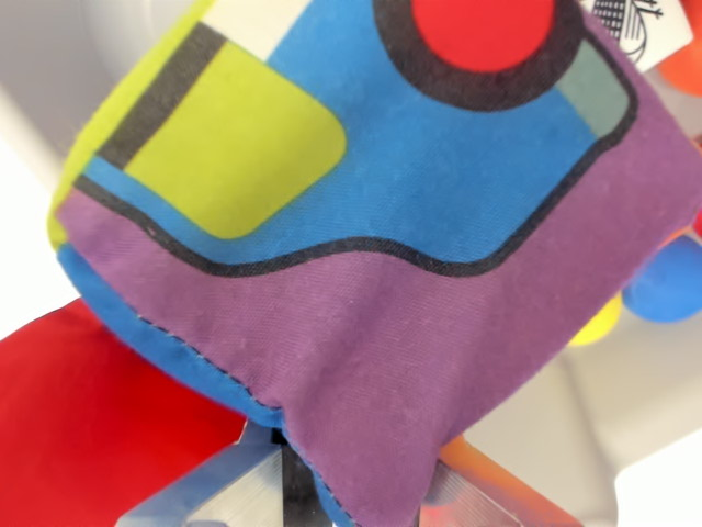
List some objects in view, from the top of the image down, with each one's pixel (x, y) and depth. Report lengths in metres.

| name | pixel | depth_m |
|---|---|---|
| white printed tag | [648, 31] | 0.286 |
| blue ball | [669, 289] | 0.357 |
| yellow ball | [606, 320] | 0.362 |

